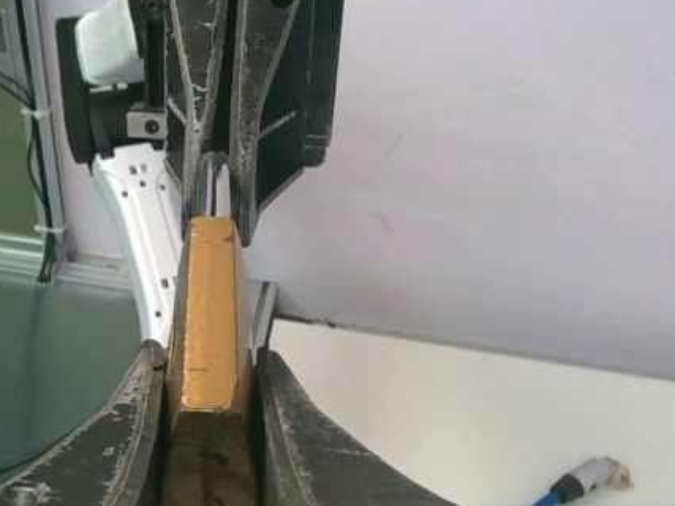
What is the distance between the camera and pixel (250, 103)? 200 millimetres.
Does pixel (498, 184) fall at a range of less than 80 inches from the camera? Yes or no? Yes.
